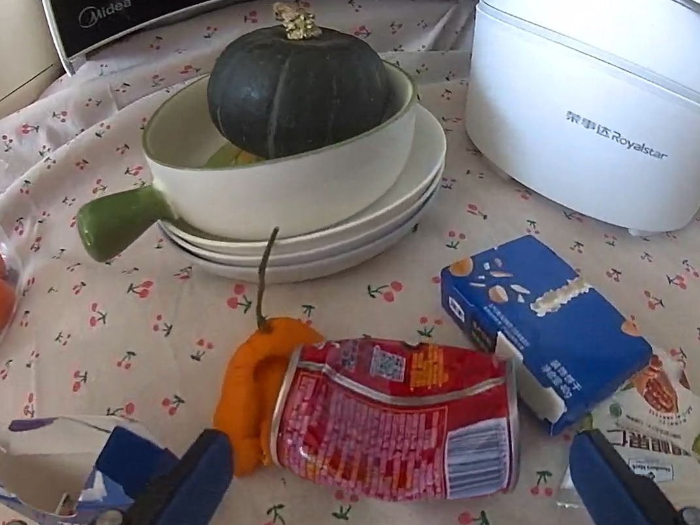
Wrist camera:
> Determine the distance from the crushed red can at (379, 418) to the blue carton at (524, 307). [inches]
3.2 inches.
> What would you say the width of the crushed red can is? [inches]
3.0 inches.
> Guess how far the squash is from the lens. [inches]
6.1 inches.
> What's the depth to the crushed red can? [inches]
5.1 inches.
> How much distance separates the camera from the blue carton at (524, 307)? [inches]
6.6 inches.
